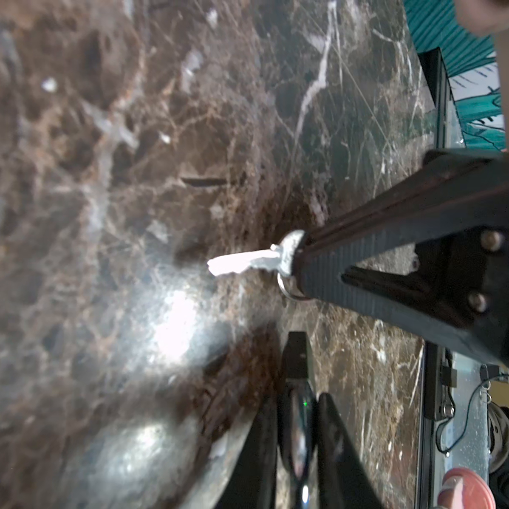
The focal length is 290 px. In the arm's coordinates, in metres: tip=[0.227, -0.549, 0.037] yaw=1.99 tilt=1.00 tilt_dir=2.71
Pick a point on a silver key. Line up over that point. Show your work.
Silver key: at (274, 259)
Going straight down, the gripper lands at: (257, 398)
Gap right in the picture: about -0.004 m
Gap up in the picture: about 0.047 m
Picture right, in the arm's axes = (cos(yaw), sin(yaw)) = (cos(1.99), sin(1.99)) = (-0.407, 0.913)
Picture up, in the arm's axes = (-sin(yaw), cos(yaw)) = (-0.913, -0.407)
Move = gap right * picture right + gap up * picture up = -0.004 * (-0.407, 0.913) + 0.047 * (-0.913, -0.407) = (-0.041, -0.023) m
Goal = tip + move = (0.227, -0.549) + (-0.041, -0.023) = (0.186, -0.572) m
Length of the move = sqrt((-0.041)^2 + (-0.023)^2) = 0.047 m
Lined up to begin with (within 0.02 m)? 0.047 >= 0.02, so no
